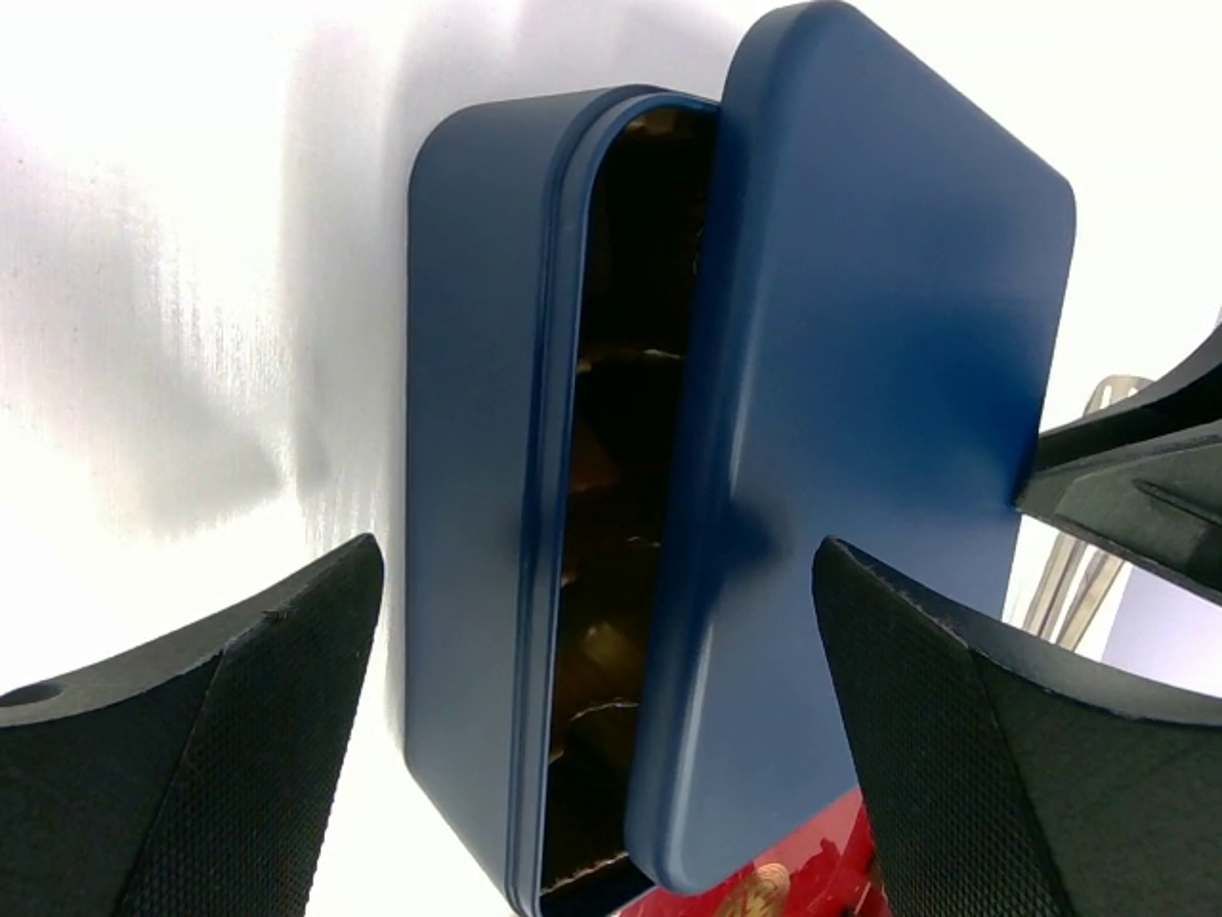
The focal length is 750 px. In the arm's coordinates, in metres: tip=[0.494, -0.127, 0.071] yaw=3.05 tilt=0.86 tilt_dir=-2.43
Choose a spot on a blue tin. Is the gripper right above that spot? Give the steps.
Blue tin: at (468, 480)
Where the gripper would land: (466, 488)
Error right in the picture ≈ -0.017 m
Error up in the picture ≈ 0.013 m
Picture right, in the arm's axes = (cos(yaw), sin(yaw)) = (cos(3.05), sin(3.05)) = (-0.996, 0.091)
Picture up, in the arm's axes = (-sin(yaw), cos(yaw)) = (-0.091, -0.996)
Move = error right × picture right + error up × picture up = -0.017 × (-0.996, 0.091) + 0.013 × (-0.091, -0.996) = (0.016, -0.014) m
Target = tip + move = (0.494, -0.127) + (0.016, -0.014) = (0.510, -0.141) m
Distance to move = √(0.016² + (-0.014)²) = 0.021 m
Lined up (within 0.02 m)? 0.021 ≥ 0.02, so no
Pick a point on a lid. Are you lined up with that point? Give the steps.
Lid: at (860, 440)
Where the gripper would land: (466, 488)
Error right in the picture ≈ 0.059 m
Error up in the picture ≈ 0.017 m
Picture right, in the arm's axes = (cos(yaw), sin(yaw)) = (cos(3.05), sin(3.05)) = (-0.996, 0.091)
Picture up, in the arm's axes = (-sin(yaw), cos(yaw)) = (-0.091, -0.996)
Move = error right × picture right + error up × picture up = 0.059 × (-0.996, 0.091) + 0.017 × (-0.091, -0.996) = (-0.060, -0.012) m
Target = tip + move = (0.494, -0.127) + (-0.060, -0.012) = (0.434, -0.139) m
Distance to move = √((-0.060)² + (-0.012)²) = 0.061 m
Lined up (within 0.02 m)? 0.061 ≥ 0.02, so no
